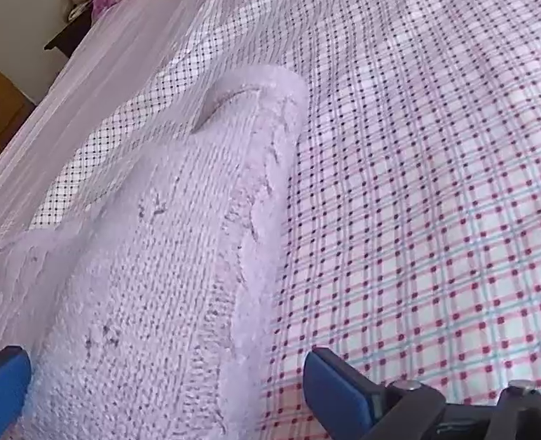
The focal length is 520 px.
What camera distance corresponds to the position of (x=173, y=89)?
1.617 feet

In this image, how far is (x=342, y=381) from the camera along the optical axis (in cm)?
11.4

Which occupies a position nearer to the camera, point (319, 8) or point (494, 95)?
point (494, 95)

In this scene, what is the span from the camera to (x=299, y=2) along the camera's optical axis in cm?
45.3

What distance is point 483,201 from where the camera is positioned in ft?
0.616

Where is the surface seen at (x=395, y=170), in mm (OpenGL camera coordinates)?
(57, 22, -233)

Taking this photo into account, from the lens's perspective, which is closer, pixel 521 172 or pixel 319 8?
pixel 521 172

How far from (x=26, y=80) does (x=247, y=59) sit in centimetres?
262.1

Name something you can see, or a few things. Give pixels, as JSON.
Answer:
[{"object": "garment", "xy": [167, 285]}]

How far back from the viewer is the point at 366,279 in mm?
198

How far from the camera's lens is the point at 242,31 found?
0.493 meters

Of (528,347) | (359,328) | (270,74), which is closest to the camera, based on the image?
(528,347)

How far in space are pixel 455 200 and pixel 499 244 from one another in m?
0.031

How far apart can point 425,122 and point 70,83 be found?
921 millimetres

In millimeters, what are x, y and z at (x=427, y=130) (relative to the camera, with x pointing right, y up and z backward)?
(75, 42, -236)

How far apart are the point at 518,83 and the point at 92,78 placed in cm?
83.3

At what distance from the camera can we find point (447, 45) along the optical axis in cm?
26.7

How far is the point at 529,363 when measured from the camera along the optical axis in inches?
5.35
